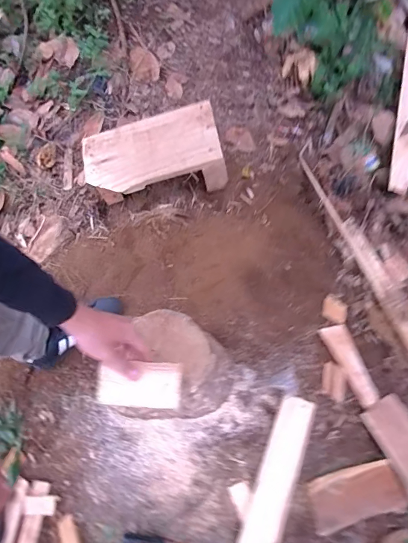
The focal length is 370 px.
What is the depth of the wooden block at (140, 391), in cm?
56.0
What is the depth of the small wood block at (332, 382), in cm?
80.0
